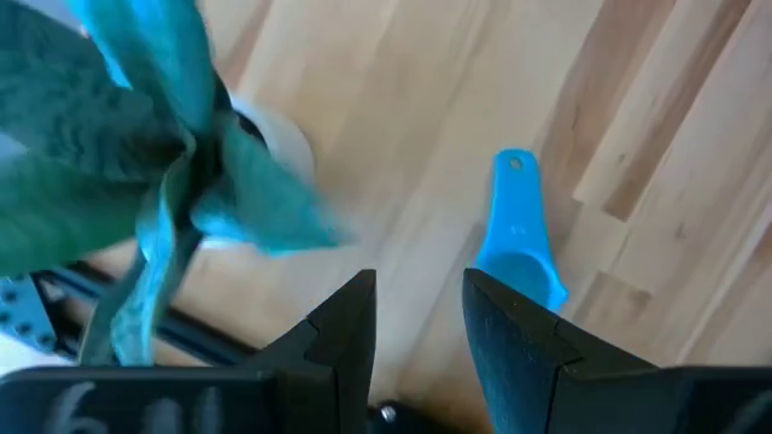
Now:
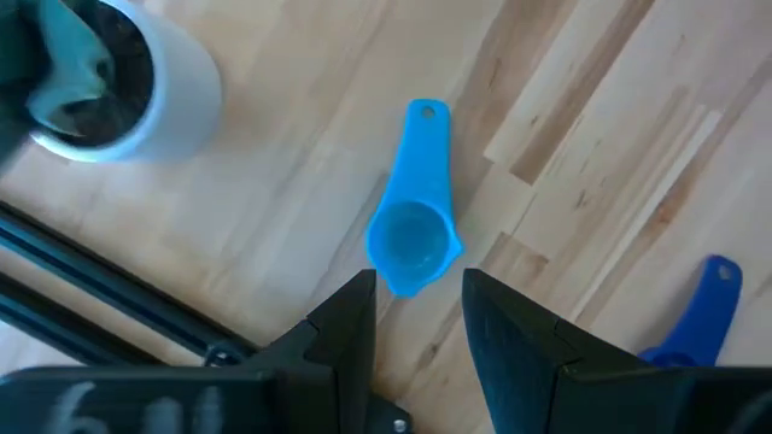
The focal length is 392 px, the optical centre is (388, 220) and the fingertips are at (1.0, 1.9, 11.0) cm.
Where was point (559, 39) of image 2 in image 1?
[638, 76]
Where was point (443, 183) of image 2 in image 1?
[538, 228]
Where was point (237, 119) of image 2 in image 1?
[330, 189]
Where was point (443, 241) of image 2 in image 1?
[544, 288]
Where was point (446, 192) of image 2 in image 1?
[543, 236]
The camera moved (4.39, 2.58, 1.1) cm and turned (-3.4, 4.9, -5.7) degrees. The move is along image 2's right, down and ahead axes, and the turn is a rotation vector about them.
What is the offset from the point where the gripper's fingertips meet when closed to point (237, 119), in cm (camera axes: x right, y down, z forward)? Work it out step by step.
Same point in image 1: (330, 189)
Lens distortion: small
Without the rotation = (330, 189) rotated by (3.4, -4.9, 5.7) degrees = (299, 157)
Disparity in x = 299 - 237 = 62 px
Pixels from centre = 299 - 388 = -89 px
Depth = (focal length * move right - pixels from centre * move ahead) / disparity = (392 * 4.39 - (-89) * 1.1) / 62 = (1720.88 - (-97.9)) / 62 = 1818.78 / 62 = 29.3 cm
Right of the camera = (x - centre x) * depth / focal length = (237 - 388) * 29.3 / 392 = -11.3 cm
Down from the camera = (y - centre y) * depth / focal length = (119 - 220) * 29.3 / 392 = -7.5 cm
Offset = (right, down, depth) - fingertips = (-11.3, -7.5, 29.3) - (1.0, 1.9, 11.0) = (-12.3, -9.4, 18.3) cm
Between the fingers? no
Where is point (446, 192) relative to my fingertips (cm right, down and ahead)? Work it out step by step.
Same point in image 1: (543, 236)
Lens distortion: small
Without the rotation = (543, 236) rotated by (3.4, -4.9, 5.7) degrees = (504, 226)
Disparity in x = 504 - 446 = 58 px
Pixels from centre = 504 - 388 = 116 px
Depth = (focal length * move right - pixels from centre * move ahead) / disparity = (392 * 4.39 - 116 * 1.1) / 58 = (1720.88 - 127.6) / 58 = 1593.28 / 58 = 27.5 cm
Right of the camera = (x - centre x) * depth / focal length = (446 - 388) * 27.5 / 392 = 4.1 cm
Down from the camera = (y - centre y) * depth / focal length = (192 - 220) * 27.5 / 392 = -2.0 cm
Offset = (right, down, depth) - fingertips = (4.1, -2.0, 27.5) - (1.0, 1.9, 11.0) = (3.1, -3.9, 16.5) cm
Between the fingers? no
